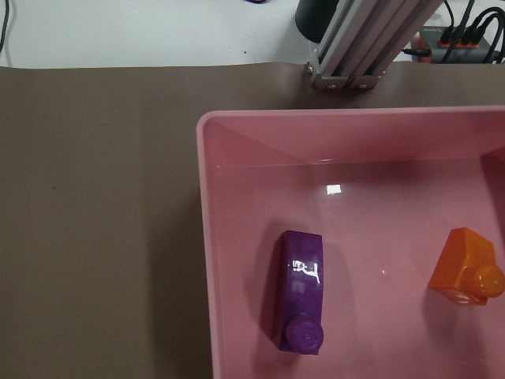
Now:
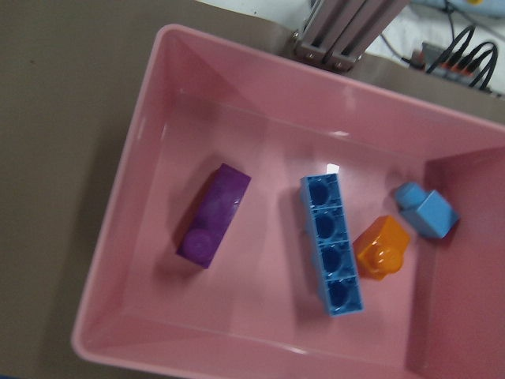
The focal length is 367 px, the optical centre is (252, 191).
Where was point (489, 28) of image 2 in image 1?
out of view
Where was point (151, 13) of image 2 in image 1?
[156, 96]
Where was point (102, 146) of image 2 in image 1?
[155, 253]
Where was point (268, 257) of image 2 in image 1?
[364, 312]
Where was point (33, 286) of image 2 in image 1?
out of view
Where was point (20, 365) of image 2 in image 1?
out of view
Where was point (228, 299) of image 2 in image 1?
[340, 373]
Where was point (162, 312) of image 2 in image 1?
out of view
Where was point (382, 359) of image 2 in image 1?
out of view
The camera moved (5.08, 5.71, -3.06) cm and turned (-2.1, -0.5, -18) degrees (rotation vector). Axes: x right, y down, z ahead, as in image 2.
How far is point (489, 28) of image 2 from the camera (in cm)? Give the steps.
Match in image 1: out of view, so can't triangulate
Estimated depth ≈ 57.8 cm
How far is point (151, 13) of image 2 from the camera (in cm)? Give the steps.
Match in image 1: (156, 96)
Lens distortion: small
With the camera's turn undone = (156, 96) rotated by (2.1, 0.5, 18) degrees = (195, 57)
Disparity in x = 195 − 151 = 44 px
Pixels from centre = 195 − 252 = -57 px
Depth = (focal length × move right − pixels from centre × move ahead) / disparity = (367 × 5.08 − (-57) × (-3.06)) / 44 = (1864.36 − 174.42) / 44 = 1689.94 / 44 = 38.4 cm
